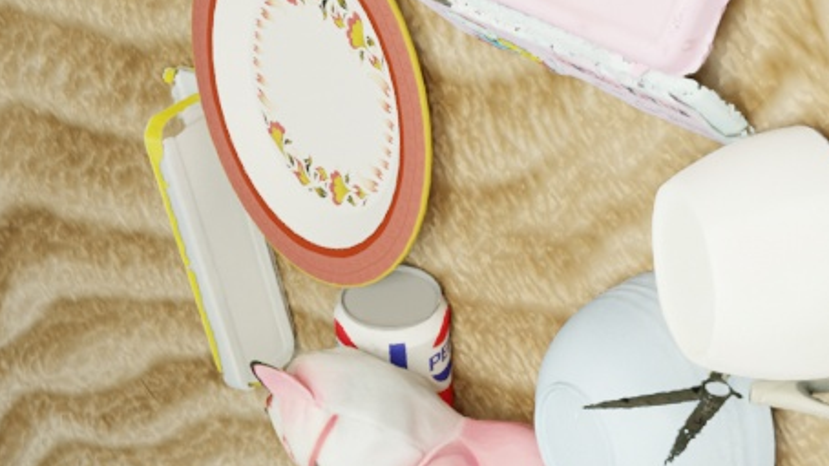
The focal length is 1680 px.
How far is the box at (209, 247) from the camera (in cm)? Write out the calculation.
Endpoints: (167, 69), (263, 362)
True size ≈ 20.9 cm
Size in pixels = √((263 - 167)² + (362 - 69)²) = 308 px
Distance = focal length · true size / size in pixels = 1680 · 20.9 / 308 = 114.0 cm
